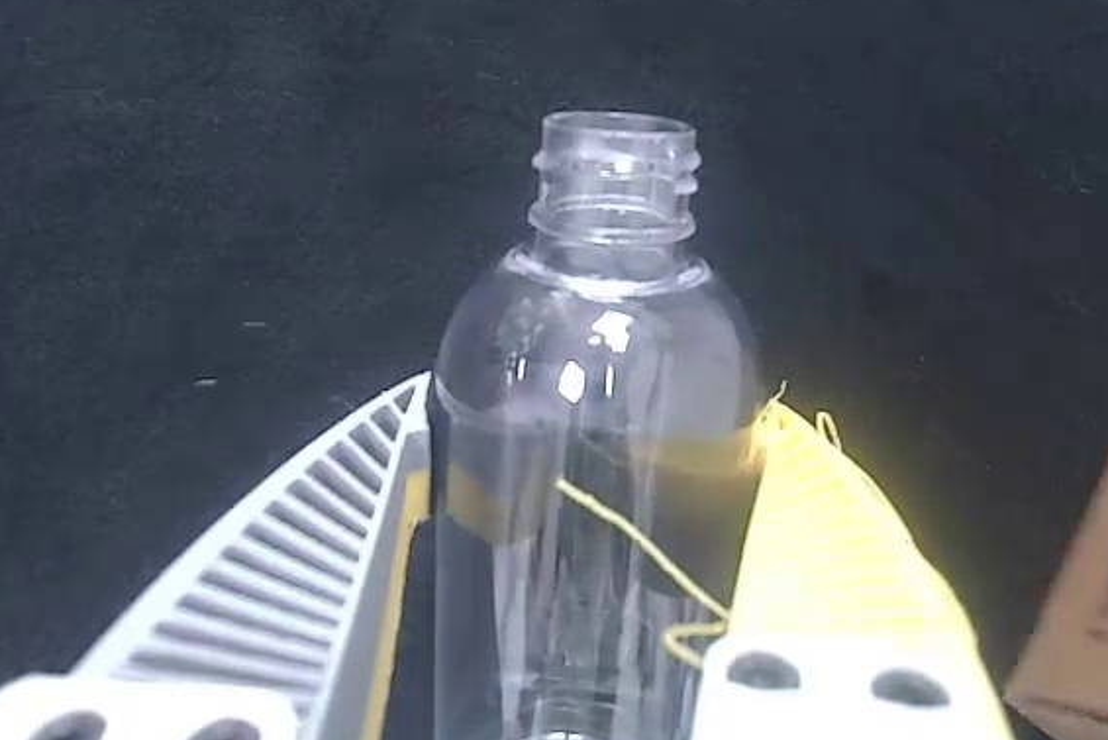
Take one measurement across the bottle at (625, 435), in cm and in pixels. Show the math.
Actual size ≈ 4.1 cm
Endpoints: (432, 435), (750, 435)
Apparent size = 750 − 432 = 318 px
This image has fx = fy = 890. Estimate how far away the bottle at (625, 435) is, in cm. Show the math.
Distance from the camera = focal length × actual size / apparent size = 890 × 4.1 / 318 = 11.5 cm
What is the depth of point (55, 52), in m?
0.172
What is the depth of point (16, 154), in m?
0.166
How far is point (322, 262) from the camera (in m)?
0.170
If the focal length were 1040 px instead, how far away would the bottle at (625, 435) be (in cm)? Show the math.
Distance from the camera = focal length × actual size / apparent size = 1040 × 4.1 / 318 = 13.4 cm
